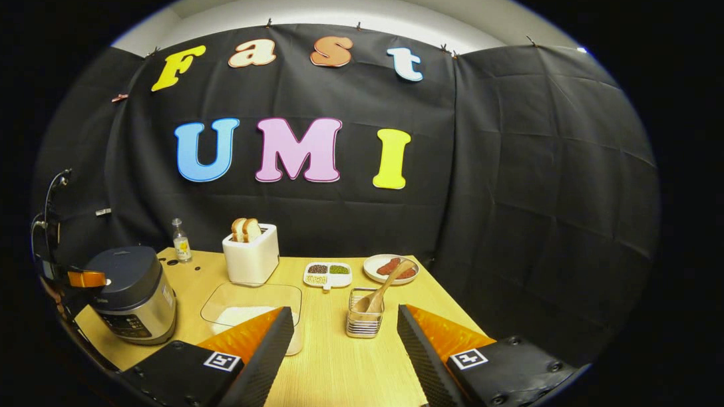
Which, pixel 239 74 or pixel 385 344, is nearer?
pixel 385 344

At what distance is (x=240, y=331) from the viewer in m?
0.09

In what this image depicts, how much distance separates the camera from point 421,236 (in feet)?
3.58

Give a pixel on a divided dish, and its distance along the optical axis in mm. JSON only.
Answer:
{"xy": [327, 274], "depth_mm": 670}

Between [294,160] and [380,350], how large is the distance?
813mm

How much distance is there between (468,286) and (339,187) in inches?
34.91

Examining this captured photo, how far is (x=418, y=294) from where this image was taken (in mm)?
585

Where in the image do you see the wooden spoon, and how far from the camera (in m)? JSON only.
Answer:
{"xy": [383, 286], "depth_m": 0.433}

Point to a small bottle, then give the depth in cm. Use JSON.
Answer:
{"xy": [181, 241], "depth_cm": 58.5}

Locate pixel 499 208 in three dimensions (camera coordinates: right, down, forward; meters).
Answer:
(0.678, 0.017, 0.894)

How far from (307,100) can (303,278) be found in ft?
2.68

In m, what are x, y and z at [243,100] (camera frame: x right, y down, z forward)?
(-0.497, -0.520, 0.716)

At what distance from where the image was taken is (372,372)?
285 mm

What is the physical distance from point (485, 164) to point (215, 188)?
129.3cm

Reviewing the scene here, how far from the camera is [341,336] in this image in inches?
15.54

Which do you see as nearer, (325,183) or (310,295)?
(310,295)

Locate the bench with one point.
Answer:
(343, 382)

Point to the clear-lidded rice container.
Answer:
[249, 308]

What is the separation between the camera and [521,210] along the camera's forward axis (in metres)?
0.79

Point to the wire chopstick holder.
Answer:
(364, 319)

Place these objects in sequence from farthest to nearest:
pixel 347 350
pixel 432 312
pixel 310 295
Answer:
pixel 310 295, pixel 432 312, pixel 347 350

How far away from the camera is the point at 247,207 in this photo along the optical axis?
81.4cm

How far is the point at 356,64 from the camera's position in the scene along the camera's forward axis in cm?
85.5
